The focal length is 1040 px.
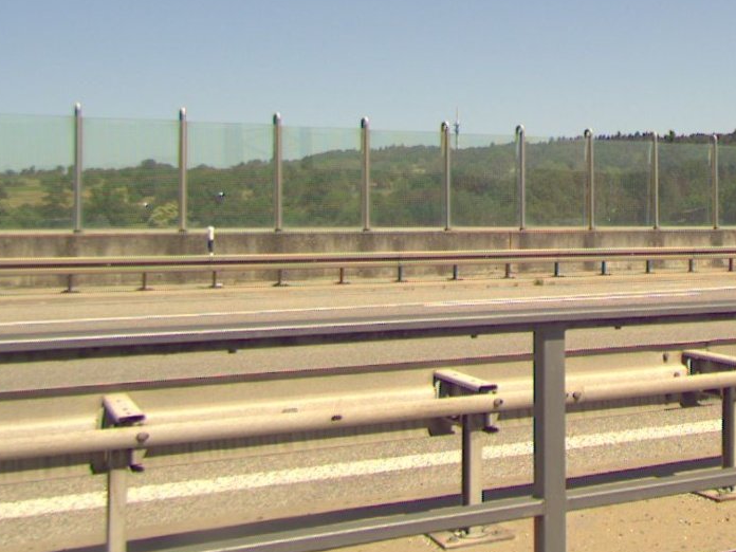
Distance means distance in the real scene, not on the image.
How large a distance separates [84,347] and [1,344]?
1060mm

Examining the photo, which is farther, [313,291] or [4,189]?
[4,189]

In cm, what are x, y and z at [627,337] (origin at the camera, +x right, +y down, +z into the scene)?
(292, 70, 1160)

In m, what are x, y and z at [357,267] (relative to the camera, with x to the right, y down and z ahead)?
(-0.18, -0.21, 24.35)

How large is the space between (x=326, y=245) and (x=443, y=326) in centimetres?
969

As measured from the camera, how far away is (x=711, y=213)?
27.6 metres

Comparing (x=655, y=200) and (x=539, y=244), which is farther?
(x=655, y=200)

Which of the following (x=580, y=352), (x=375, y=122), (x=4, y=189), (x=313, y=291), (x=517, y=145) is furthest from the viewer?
(x=517, y=145)

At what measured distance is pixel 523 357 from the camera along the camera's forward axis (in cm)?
1027

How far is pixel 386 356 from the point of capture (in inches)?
421

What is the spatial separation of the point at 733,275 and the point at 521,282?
207 inches

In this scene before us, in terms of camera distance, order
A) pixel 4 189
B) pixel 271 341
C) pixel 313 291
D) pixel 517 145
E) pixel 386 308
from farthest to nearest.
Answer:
pixel 517 145, pixel 4 189, pixel 313 291, pixel 386 308, pixel 271 341

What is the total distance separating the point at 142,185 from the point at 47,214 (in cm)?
182

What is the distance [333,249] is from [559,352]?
41.6ft

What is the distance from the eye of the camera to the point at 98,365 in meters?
10.7

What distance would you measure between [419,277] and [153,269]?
17.8ft

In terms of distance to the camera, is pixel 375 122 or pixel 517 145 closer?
pixel 375 122

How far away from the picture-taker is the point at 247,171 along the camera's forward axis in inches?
2197

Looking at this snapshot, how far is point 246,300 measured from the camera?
18428 mm

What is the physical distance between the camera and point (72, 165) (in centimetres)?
2240

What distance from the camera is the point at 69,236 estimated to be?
22.4 metres

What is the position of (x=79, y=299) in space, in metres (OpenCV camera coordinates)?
(-4.76, 0.35, 19.24)

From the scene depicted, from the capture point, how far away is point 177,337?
12721mm
